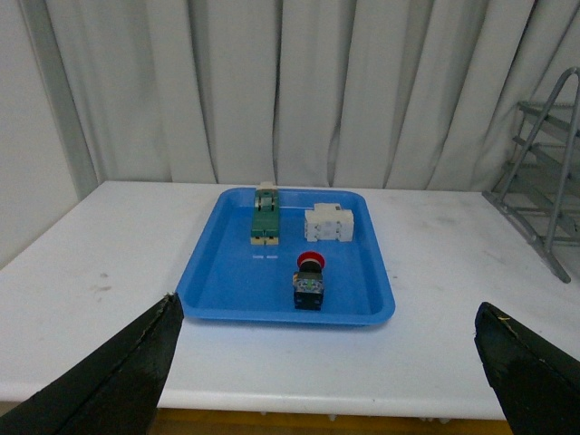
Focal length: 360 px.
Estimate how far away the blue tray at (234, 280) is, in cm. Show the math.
Physical size ≈ 25.8 cm
Edge pixels: (193, 252), (382, 259)
Size in pixels = sqrt((382 - 193)^2 + (259 - 252)^2) = 189 px
Distance from the camera = focal length * physical size / size in pixels = 360 * 25.8 / 189 = 49.1 cm
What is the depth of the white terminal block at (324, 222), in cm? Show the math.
Physical size ≈ 7.8 cm
Edge pixels: (304, 222), (353, 222)
Size in pixels = 353 - 304 = 49 px
Distance from the camera = focal length * physical size / size in pixels = 360 * 7.8 / 49 = 57.3 cm
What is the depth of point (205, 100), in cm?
64.4
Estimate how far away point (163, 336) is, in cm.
8.7
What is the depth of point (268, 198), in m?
0.621
